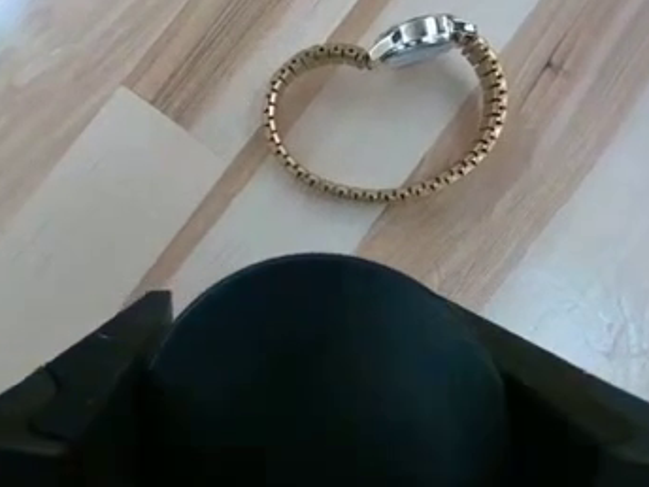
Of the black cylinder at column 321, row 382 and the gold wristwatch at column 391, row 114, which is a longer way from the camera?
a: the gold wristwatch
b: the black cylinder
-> a
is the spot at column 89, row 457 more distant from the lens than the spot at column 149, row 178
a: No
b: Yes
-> a
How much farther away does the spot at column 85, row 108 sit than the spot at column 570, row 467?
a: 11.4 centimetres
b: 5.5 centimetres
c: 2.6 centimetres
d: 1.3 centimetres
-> a
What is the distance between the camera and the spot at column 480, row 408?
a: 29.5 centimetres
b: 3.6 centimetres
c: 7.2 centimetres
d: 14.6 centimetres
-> c
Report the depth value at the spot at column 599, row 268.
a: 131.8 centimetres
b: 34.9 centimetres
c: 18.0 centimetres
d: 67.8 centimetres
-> c
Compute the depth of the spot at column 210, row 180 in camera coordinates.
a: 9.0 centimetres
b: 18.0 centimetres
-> b
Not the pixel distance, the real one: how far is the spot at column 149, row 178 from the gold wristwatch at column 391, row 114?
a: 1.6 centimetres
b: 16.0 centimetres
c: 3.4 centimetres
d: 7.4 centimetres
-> d
